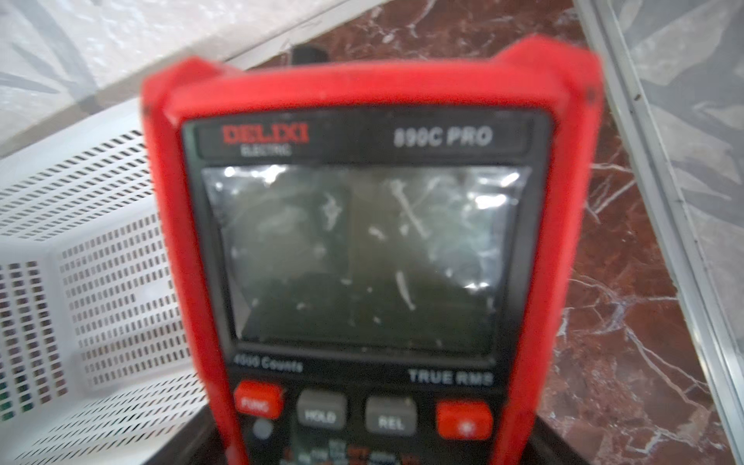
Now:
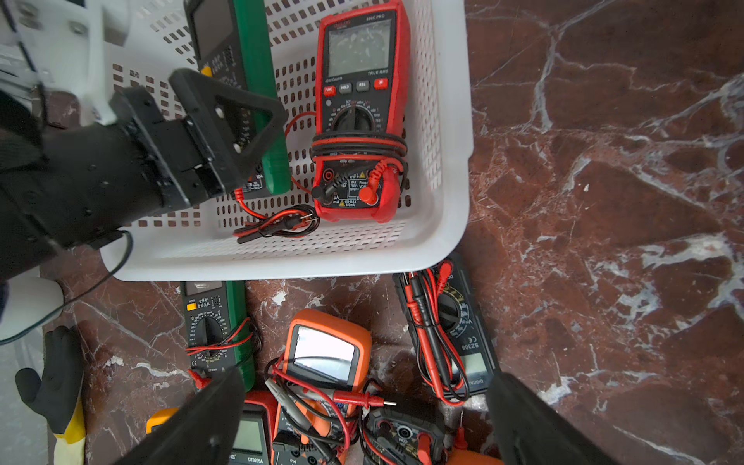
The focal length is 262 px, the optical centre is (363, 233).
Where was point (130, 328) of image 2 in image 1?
out of view
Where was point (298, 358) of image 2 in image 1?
out of view
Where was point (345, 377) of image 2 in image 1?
out of view
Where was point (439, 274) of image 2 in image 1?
hidden
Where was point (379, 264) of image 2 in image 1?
hidden
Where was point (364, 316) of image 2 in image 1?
hidden
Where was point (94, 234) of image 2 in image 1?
moved
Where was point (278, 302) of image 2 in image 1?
hidden
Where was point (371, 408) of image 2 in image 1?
out of view
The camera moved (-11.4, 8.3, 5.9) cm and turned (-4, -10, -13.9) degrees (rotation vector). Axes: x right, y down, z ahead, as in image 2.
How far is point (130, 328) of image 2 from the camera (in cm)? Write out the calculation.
Match in image 1: out of view, so can't triangulate
Depth ≈ 41.2 cm
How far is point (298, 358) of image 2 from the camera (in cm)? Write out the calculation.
Match in image 1: out of view, so can't triangulate
Depth ≈ 25.3 cm
